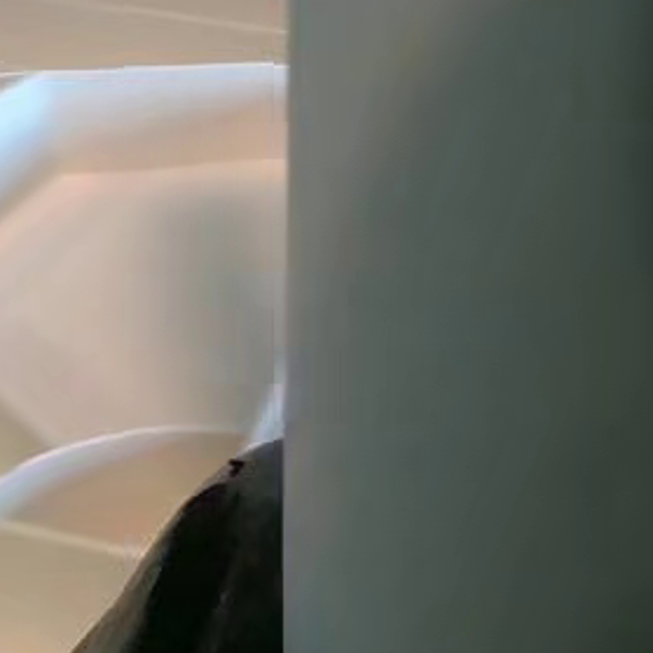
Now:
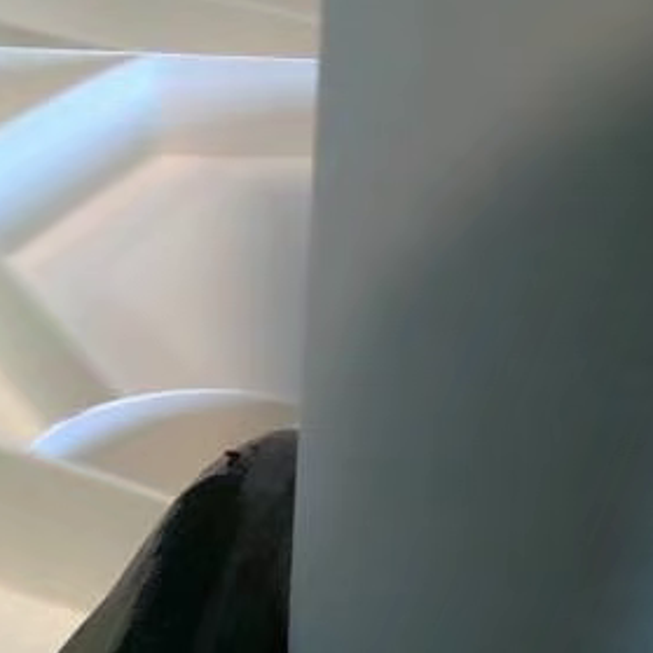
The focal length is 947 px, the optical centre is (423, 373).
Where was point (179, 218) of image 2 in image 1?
[88, 242]
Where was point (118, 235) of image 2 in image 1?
[26, 267]
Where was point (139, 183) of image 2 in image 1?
[41, 209]
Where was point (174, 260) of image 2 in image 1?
[88, 288]
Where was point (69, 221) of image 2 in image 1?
out of view
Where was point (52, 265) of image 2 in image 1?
out of view
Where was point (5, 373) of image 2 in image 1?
out of view
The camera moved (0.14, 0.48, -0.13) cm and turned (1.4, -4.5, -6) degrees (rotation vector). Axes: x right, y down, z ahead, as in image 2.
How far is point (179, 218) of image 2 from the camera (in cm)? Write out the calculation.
Match in image 1: (88, 242)
Lens distortion: small
With the camera's turn undone = (88, 242) rotated by (-1.4, 4.5, 6) degrees = (184, 239)
Shift in y = 239 - 218 = 21 px
Pixels from centre = 239 - 373 = -134 px
Depth = (focal length × move down - pixels from centre × move ahead) / shift = (947 × 0.48 - (-134) × (-0.13)) / 21 = (454.56 - 17.42) / 21 = 437.14 / 21 = 20.8 cm
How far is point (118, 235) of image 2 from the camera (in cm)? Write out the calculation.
Match in image 1: (26, 267)
Lens distortion: small
With the camera's turn undone = (26, 267) rotated by (-1.4, 4.5, 6) degrees = (123, 257)
Shift in y = 257 - 235 = 22 px
Pixels from centre = 257 - 373 = -116 px
Depth = (focal length × move down - pixels from centre × move ahead) / shift = (947 × 0.48 - (-116) × (-0.13)) / 22 = (454.56 - 15.08) / 22 = 439.48 / 22 = 20.0 cm
